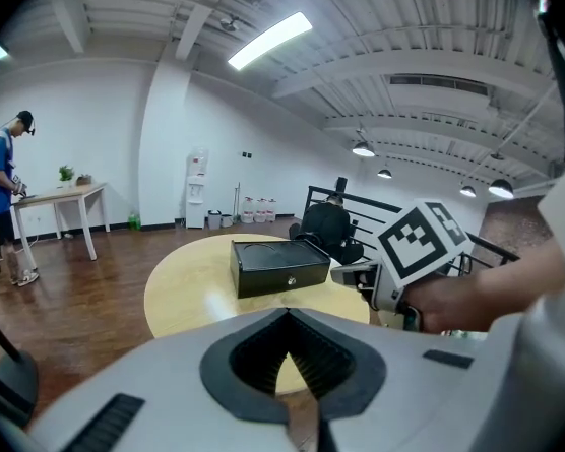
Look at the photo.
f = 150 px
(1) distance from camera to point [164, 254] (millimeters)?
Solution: 1531 millimeters
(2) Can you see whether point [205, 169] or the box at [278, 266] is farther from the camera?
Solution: Point [205, 169]
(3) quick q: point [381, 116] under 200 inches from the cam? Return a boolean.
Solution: True
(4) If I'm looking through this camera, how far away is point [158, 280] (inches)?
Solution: 11.9 inches
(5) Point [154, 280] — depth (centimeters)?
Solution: 30.0 centimeters
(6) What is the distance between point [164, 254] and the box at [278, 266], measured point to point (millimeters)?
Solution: 1835 millimeters
